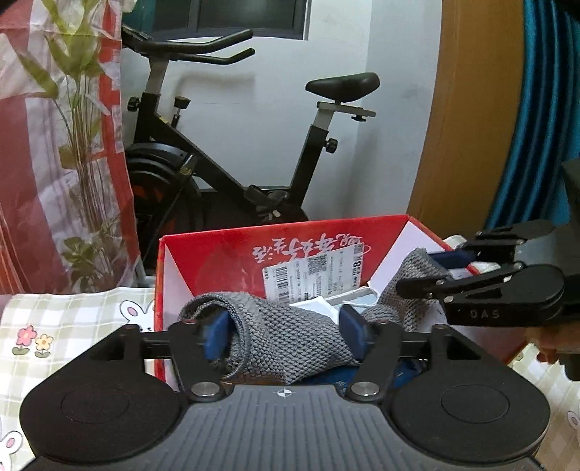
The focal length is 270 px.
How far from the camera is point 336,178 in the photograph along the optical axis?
1.251 m

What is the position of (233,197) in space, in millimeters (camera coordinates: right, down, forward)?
(-185, -168, 942)

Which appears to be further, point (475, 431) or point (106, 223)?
point (106, 223)

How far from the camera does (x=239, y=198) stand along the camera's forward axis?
944mm

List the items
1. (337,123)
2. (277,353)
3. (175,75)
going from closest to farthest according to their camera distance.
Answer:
(277,353) < (175,75) < (337,123)

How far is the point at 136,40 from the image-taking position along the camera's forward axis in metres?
0.529

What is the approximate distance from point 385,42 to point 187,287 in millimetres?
1096

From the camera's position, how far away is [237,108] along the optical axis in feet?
3.350

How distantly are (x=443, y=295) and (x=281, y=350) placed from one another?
120mm

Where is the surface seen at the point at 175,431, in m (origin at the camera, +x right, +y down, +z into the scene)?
(-0.023, 0.039, 0.043)

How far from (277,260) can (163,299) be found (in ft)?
0.463

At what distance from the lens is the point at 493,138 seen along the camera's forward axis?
55.7 cm

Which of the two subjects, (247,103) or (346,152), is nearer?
(247,103)

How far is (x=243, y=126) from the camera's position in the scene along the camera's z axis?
1065 mm

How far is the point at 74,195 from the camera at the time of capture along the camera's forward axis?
47.8cm

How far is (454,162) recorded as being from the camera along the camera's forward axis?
1.974ft

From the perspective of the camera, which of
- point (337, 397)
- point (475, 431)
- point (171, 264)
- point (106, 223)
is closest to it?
point (475, 431)

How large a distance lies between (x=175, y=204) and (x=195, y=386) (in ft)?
3.114

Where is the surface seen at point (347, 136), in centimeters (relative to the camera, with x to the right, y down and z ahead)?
(28.3, -49.3, 113.9)

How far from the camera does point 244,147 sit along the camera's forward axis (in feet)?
3.653

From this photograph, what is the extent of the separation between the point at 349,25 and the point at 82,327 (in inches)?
51.77

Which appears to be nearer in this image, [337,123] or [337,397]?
[337,397]

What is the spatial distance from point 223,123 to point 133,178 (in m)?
0.449
